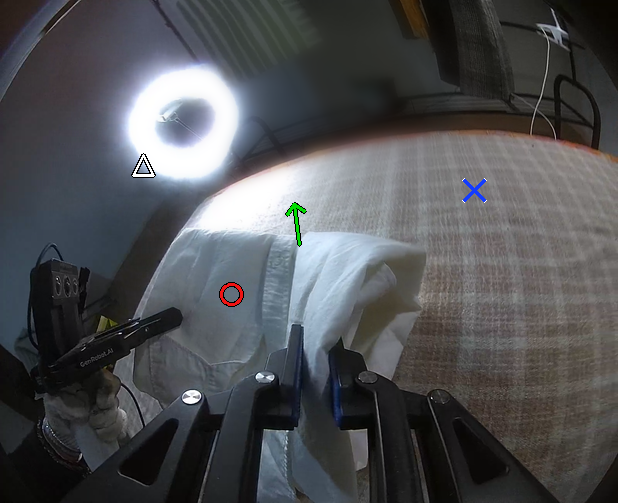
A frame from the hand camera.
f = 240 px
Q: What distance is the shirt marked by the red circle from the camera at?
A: roughly 17.8 centimeters
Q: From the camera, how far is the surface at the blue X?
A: roughly 24.9 centimeters
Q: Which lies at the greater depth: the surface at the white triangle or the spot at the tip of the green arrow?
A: the surface at the white triangle
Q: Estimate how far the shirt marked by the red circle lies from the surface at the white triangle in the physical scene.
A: roughly 57.6 centimeters
